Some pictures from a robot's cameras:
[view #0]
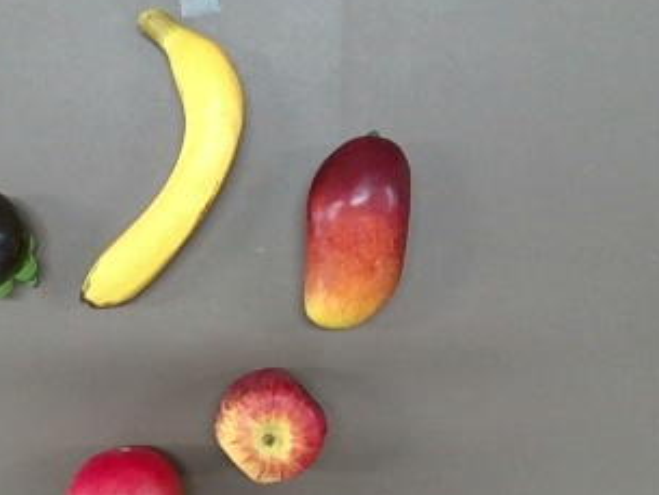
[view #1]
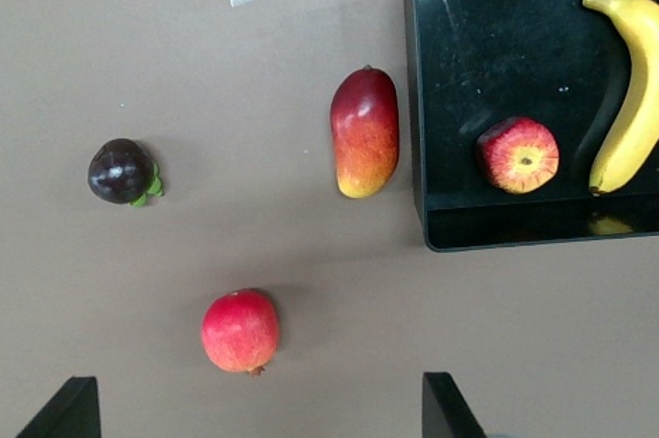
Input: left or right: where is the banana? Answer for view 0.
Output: left
